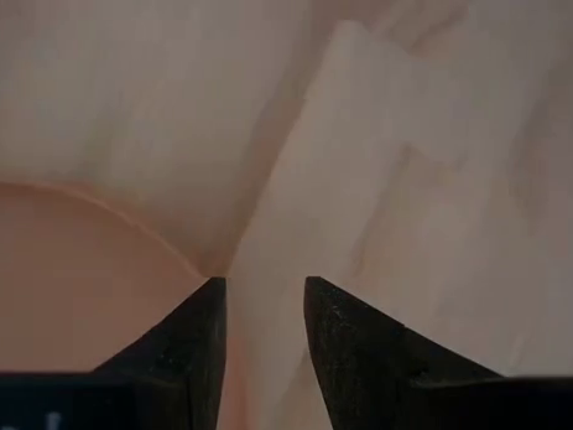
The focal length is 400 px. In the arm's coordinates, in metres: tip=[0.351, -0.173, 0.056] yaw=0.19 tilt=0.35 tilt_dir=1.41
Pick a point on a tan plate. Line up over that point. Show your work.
Tan plate: at (1, 278)
Spot straight below the gripper: (238, 266)
Error right in the picture: about -0.100 m
Error up in the picture: about -0.003 m
Picture right, in the arm's axes = (cos(yaw), sin(yaw)) = (cos(0.19), sin(0.19)) = (0.982, 0.189)
Picture up, in the arm's axes = (-sin(yaw), cos(yaw)) = (-0.189, 0.982)
Move = error right * picture right + error up * picture up = -0.100 * (0.982, 0.189) + (-0.003) * (-0.189, 0.982) = (-0.098, -0.022) m
Goal = tip + move = (0.351, -0.173) + (-0.098, -0.022) = (0.253, -0.195) m
Distance to move = sqrt((-0.098)^2 + (-0.022)^2) = 0.100 m
Lined up to begin with (within 0.02 m)? 0.100 >= 0.02, so no
